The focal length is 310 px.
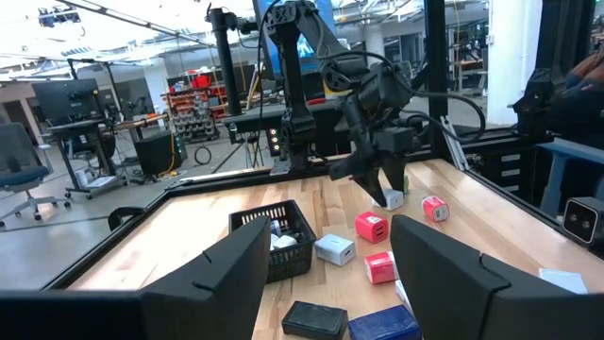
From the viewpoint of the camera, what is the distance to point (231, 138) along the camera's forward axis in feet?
3.761

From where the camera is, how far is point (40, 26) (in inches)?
155.28

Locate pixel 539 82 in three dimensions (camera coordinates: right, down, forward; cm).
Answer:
(56.0, -21.5, 72.1)

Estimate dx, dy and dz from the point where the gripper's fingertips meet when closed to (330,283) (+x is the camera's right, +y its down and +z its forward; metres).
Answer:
(0.023, 0.121, 0.275)

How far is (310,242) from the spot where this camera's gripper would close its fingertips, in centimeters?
29.4

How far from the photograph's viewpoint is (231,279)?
0.066 m

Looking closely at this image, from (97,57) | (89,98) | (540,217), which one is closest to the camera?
(540,217)

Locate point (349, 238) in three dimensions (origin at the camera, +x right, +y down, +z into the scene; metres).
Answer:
(0.070, 0.102, 0.479)

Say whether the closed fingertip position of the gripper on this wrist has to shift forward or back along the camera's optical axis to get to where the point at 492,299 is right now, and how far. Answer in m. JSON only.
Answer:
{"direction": "back", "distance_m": 0.052}

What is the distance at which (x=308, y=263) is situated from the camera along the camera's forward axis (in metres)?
0.402

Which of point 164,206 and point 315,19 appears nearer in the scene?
point 315,19

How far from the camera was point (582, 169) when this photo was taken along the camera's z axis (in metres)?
0.689

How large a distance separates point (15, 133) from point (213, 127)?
7.443 feet

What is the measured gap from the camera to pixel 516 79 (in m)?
3.096

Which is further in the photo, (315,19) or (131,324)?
(315,19)

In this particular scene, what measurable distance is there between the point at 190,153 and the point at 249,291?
4543 millimetres

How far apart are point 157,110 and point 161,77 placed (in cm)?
48.0

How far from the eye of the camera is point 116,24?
13.652 ft

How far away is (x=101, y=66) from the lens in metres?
4.304

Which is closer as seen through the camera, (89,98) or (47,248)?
(47,248)

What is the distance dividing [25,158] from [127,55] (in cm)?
219.1

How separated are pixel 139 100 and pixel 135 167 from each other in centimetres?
109.3

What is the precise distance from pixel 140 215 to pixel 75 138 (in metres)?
3.683

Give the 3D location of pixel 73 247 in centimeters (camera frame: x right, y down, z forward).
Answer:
(-171.9, 55.6, 224.4)

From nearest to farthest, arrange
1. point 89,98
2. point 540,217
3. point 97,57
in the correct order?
point 540,217 < point 89,98 < point 97,57

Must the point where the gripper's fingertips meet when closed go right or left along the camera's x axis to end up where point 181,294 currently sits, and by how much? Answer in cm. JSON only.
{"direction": "left", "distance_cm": 3.3}

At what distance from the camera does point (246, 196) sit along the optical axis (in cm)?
72.3
